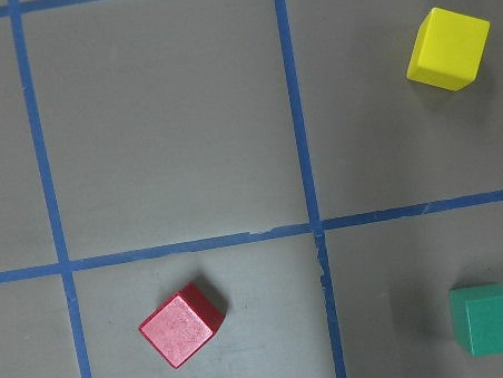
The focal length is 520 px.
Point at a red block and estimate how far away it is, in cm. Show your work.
Location: (186, 321)
Endpoints: (157, 348), (208, 300)
Size in the image = √((208 - 157)² + (348 - 300)²) = 70 px
Real size ≈ 6.1 cm
Depth = focal length × real size / size in the image = 520 × 6.1 / 70 = 45.3 cm
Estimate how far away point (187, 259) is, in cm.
48.5
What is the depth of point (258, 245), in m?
0.484
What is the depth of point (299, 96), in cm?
47.4
